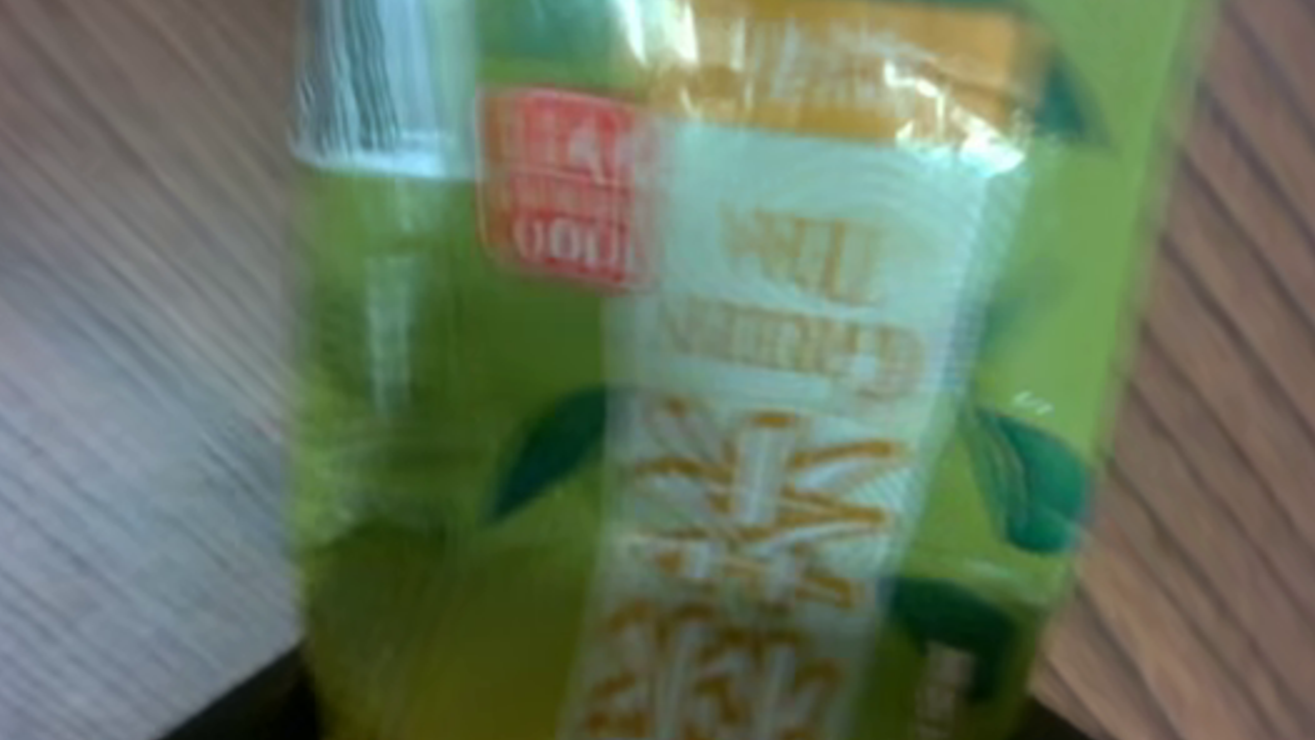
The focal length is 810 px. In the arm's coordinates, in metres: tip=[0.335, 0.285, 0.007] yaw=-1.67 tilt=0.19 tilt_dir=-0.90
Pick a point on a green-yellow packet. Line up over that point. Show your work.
Green-yellow packet: pixel (731, 178)
Spot straight below the gripper: (611, 613)
Error right in the image ≈ 0.007 m
Error up in the image ≈ 0.057 m
Image right, in the arm's axes = (cos(yaw), sin(yaw)) = (cos(-1.67), sin(-1.67)) = (-0.099, -0.995)
Image up, in the arm's axes = (-sin(yaw), cos(yaw)) = (0.995, -0.099)
Move = error right · image right + error up · image up = 0.007 · (-0.099, -0.995) + 0.057 · (0.995, -0.099) = (0.056, -0.013) m
Goal = tip + move = (0.335, 0.285) + (0.056, -0.013) = (0.391, 0.272) m
Distance to move = √(0.056² + (-0.013)²) = 0.057 m
Lined up before the move (within 0.02 m)? 0.057 ≥ 0.02, so no
